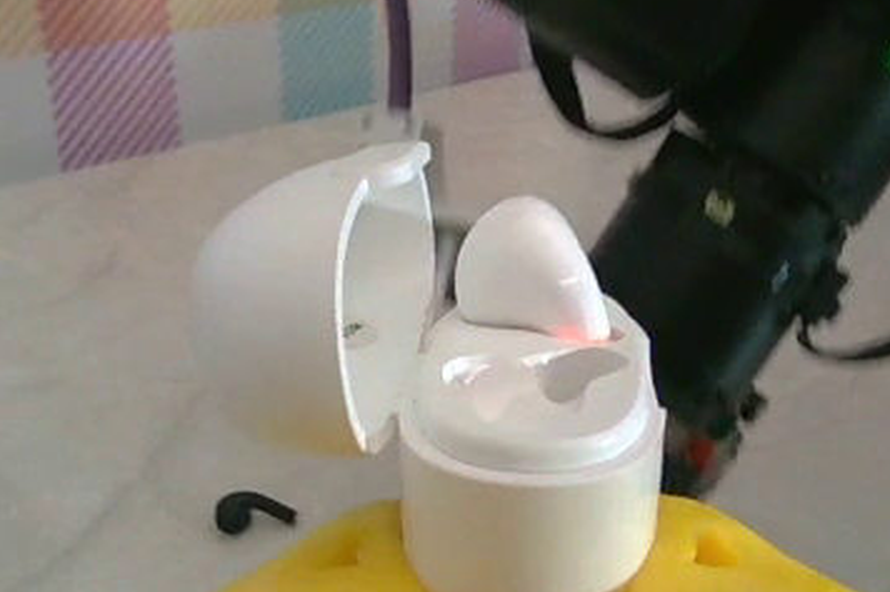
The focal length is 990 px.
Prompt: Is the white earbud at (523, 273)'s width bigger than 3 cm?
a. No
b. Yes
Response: a.

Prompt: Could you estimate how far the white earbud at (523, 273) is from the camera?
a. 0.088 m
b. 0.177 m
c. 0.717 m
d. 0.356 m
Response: a.

